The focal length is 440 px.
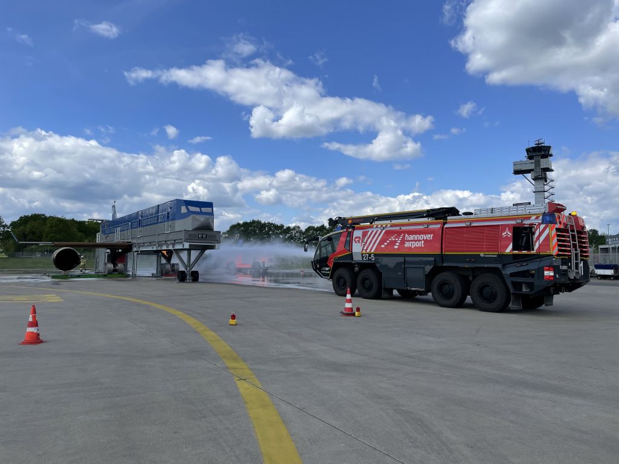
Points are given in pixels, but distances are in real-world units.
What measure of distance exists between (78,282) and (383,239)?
20.6 metres

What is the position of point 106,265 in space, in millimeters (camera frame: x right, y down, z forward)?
(-16608, 2747, 36375)

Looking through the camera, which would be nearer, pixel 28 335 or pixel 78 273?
pixel 28 335

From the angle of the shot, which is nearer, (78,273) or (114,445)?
(114,445)

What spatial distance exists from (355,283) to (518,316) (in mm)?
6570

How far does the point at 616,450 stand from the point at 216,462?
3256 millimetres

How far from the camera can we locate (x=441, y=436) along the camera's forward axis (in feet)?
12.9

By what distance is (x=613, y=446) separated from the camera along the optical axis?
375cm

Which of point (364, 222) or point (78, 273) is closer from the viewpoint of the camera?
point (364, 222)

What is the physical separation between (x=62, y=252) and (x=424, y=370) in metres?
31.1

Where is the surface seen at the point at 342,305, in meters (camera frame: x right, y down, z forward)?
(1.10, 2.45, 14.81)

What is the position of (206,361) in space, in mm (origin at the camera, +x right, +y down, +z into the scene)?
(-1569, 1974, 6762)

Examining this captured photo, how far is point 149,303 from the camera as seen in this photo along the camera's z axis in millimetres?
15094

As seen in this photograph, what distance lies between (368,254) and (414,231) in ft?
7.34

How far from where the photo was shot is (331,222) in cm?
1952

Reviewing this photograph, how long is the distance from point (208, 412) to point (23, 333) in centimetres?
695

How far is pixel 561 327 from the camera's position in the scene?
1059 cm

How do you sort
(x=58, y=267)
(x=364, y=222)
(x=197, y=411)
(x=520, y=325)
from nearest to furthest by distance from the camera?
1. (x=197, y=411)
2. (x=520, y=325)
3. (x=364, y=222)
4. (x=58, y=267)

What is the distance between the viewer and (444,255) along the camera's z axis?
572 inches

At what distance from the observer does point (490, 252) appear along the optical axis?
13.3 m

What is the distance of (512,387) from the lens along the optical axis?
5.47 m

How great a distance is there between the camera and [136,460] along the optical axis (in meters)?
3.47

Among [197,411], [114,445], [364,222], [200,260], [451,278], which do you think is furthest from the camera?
[200,260]
